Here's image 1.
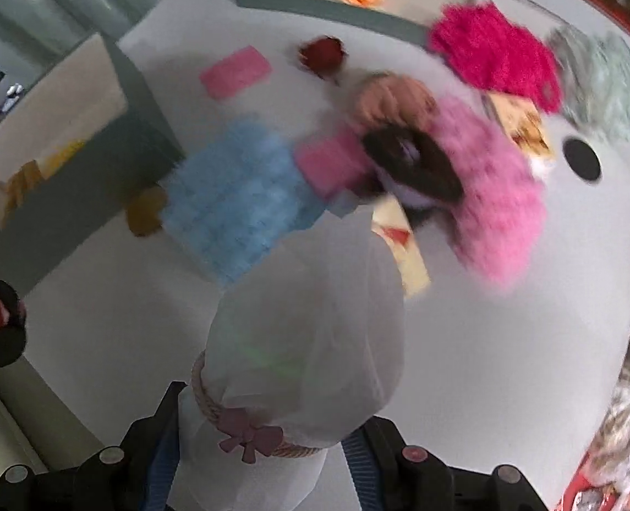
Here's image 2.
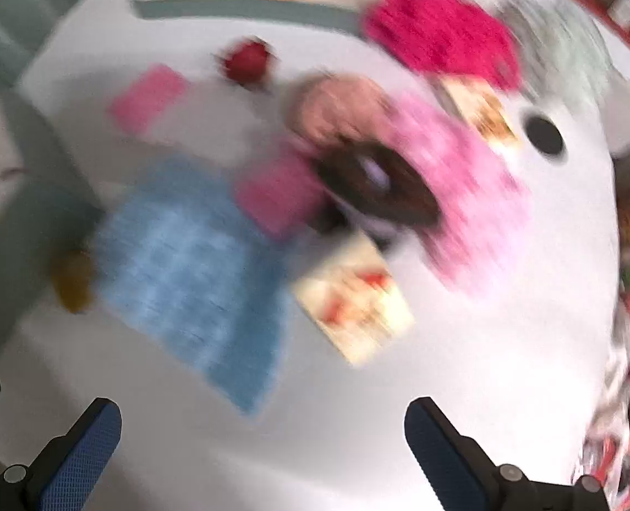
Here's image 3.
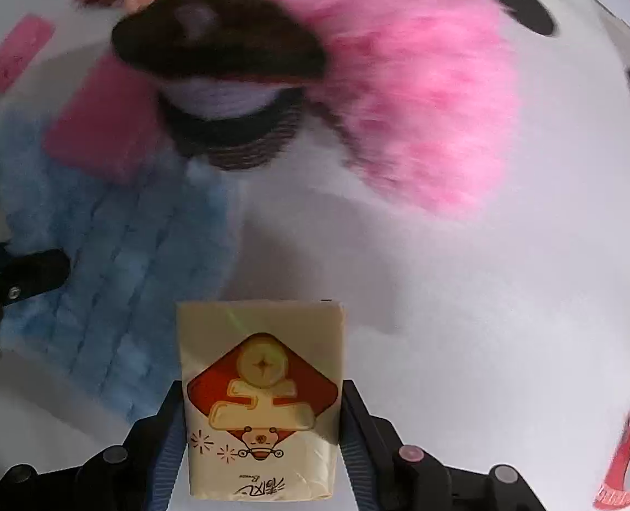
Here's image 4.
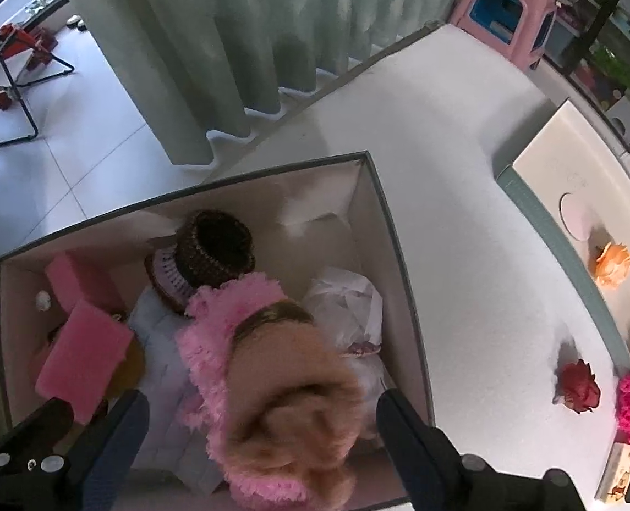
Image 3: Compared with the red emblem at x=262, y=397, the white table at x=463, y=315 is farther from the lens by 2.5cm.
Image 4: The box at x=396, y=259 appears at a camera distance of 17.6cm.
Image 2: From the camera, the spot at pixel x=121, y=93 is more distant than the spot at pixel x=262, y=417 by 5.5cm.
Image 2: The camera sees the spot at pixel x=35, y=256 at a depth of 20.4cm.
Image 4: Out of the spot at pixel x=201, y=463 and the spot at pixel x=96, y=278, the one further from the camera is the spot at pixel x=96, y=278.
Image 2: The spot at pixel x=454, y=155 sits 19.0cm from the camera.
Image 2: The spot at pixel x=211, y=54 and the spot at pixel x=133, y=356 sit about 28.7cm from each other.
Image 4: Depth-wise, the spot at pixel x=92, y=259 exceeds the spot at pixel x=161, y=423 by 3.9cm.
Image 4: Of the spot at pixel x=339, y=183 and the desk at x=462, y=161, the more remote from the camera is the desk at x=462, y=161.
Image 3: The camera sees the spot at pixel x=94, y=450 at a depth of 11.0cm.
